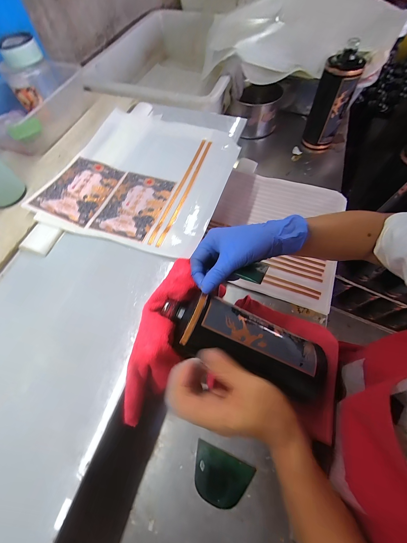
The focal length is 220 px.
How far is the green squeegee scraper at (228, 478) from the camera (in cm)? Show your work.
Edges: (197, 443), (254, 475)
Physical size ≈ 8.8 cm
Size in the image = √((254 - 197)² + (475 - 443)²) = 65 px
Depth = focal length · physical size / size in the image = 220 · 8.8 / 65 = 29.8 cm
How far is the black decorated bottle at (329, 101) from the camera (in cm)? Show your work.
Edges: (357, 38), (311, 150)
Physical size ≈ 28.9 cm
Size in the image = √((357 - 311)² + (150 - 38)²) = 121 px
Depth = focal length · physical size / size in the image = 220 · 28.9 / 121 = 52.5 cm
